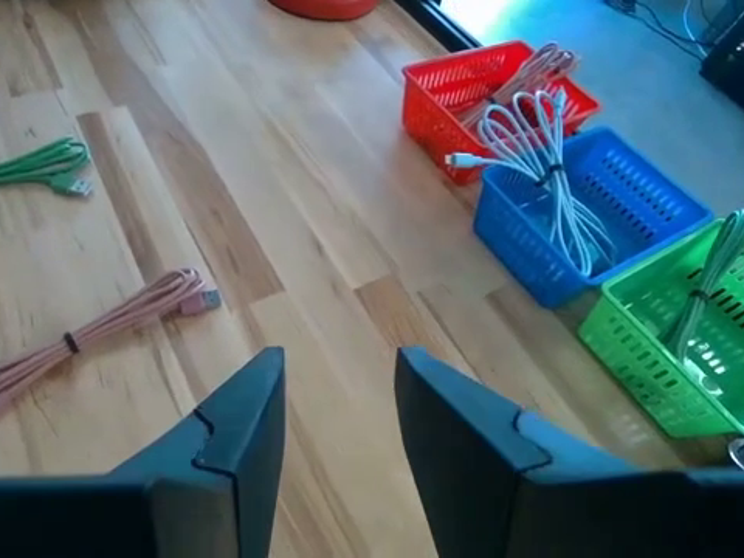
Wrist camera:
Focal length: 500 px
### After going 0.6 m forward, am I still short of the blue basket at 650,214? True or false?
False

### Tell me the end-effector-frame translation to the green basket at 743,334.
0.335 m to the right / 0.119 m down / 0.254 m forward

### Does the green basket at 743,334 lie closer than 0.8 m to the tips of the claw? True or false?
True

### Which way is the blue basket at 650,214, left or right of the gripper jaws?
Right

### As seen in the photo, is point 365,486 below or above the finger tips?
Below

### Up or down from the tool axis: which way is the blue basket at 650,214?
Down

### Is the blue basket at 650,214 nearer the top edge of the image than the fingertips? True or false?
True

